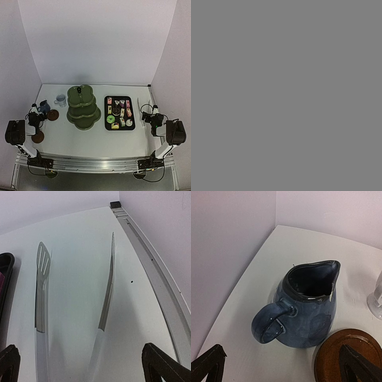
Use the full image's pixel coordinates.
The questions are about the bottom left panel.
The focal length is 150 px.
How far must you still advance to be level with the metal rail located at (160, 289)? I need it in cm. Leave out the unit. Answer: 10.6
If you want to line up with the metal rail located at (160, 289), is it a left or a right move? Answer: right
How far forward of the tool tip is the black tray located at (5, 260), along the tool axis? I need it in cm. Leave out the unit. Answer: 19.9
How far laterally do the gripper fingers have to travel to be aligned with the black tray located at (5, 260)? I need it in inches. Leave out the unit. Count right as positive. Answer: -6.0
